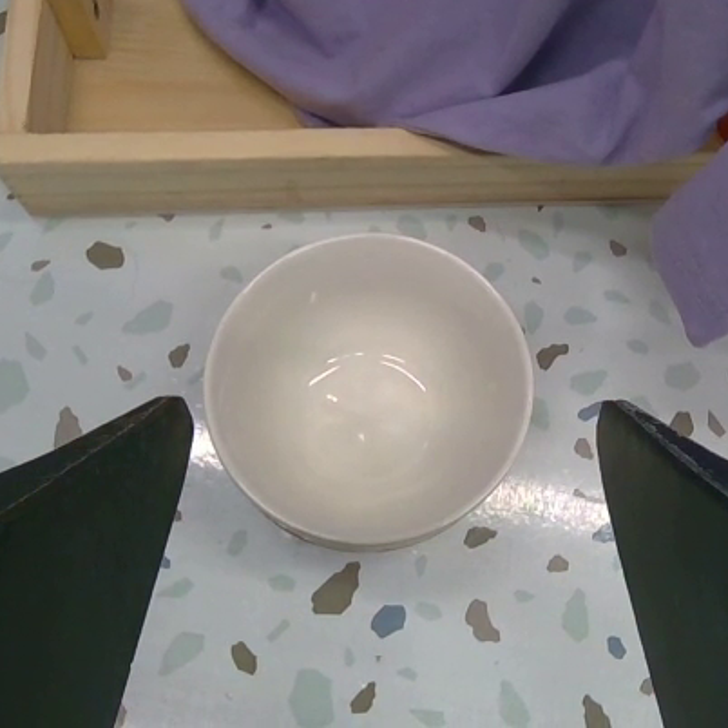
The cream bowl is roughly 11.5 centimeters across.
Between the purple garment at (565, 6) and the cream bowl at (368, 384), the distance is 18.0 centimeters.
